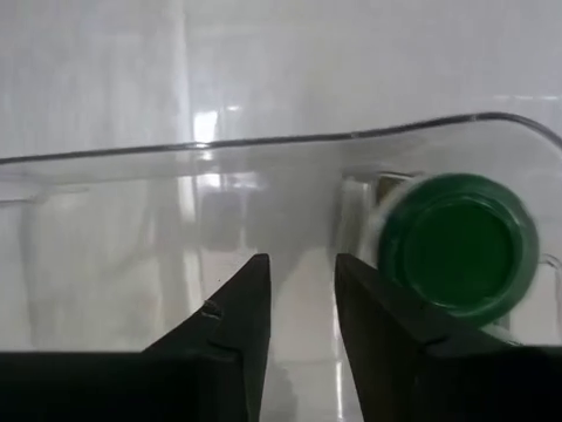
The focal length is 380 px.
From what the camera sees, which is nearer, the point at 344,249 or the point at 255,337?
the point at 255,337

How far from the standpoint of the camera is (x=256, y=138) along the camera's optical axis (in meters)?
0.213

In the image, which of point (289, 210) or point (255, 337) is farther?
point (289, 210)

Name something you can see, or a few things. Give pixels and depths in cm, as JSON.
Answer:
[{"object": "green-lidded jar", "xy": [458, 246], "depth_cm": 10.9}]

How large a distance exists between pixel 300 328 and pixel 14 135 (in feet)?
0.658

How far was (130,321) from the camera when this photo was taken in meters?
0.225

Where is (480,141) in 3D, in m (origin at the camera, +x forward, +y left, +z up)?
(0.214, -0.112, 0.039)

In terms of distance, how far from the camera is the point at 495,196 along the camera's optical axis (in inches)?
4.29

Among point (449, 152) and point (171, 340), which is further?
point (449, 152)

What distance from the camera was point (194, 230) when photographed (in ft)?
0.717

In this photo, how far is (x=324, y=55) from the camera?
0.209m

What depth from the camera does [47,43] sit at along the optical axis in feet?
0.683

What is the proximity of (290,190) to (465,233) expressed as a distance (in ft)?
0.389

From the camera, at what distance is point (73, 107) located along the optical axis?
8.34 inches

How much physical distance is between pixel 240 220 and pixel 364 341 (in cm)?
14.3

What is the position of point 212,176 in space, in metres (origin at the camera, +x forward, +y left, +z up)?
(0.215, 0.039, 0.020)

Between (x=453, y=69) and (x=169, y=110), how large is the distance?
159 mm

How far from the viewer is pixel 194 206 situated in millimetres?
217
